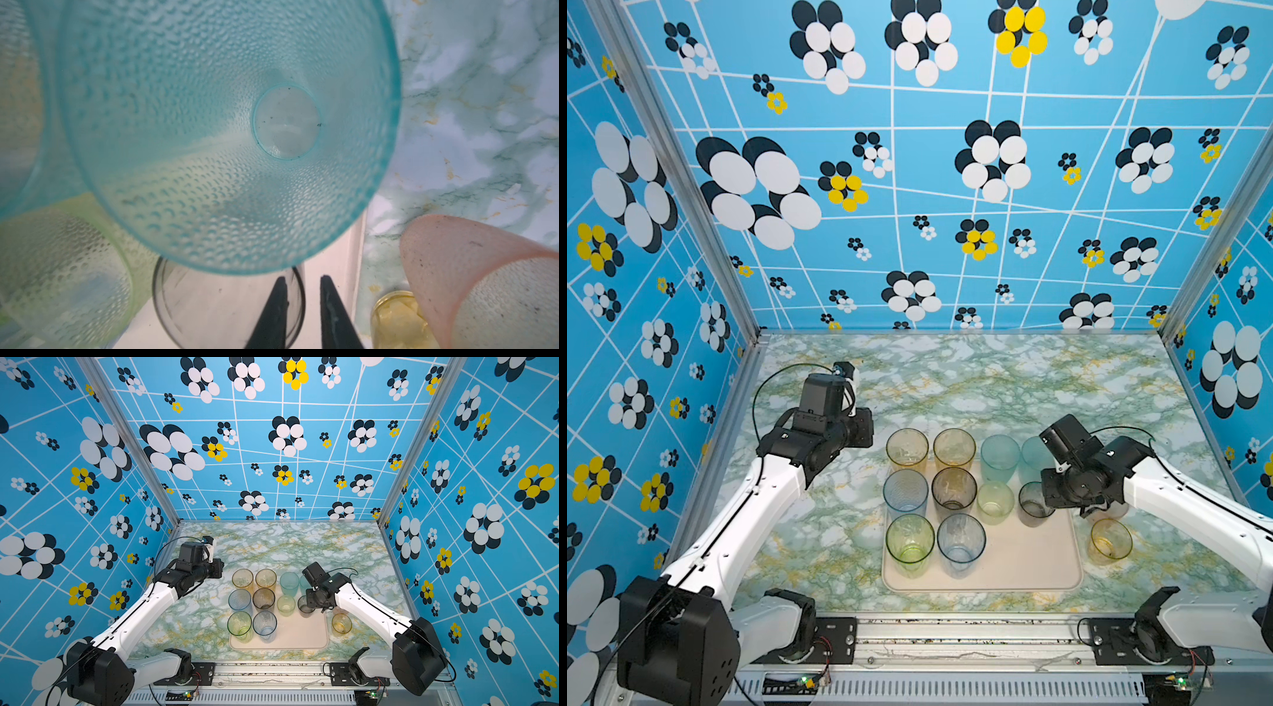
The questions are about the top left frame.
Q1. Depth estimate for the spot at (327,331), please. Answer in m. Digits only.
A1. 0.071

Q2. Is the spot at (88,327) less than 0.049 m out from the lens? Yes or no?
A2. No.

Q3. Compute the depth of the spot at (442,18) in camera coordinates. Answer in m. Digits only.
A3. 0.135

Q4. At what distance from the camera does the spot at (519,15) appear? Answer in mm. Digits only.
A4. 128

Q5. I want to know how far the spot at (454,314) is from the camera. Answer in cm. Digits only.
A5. 8.9

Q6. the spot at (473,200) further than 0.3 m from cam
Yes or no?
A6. No.

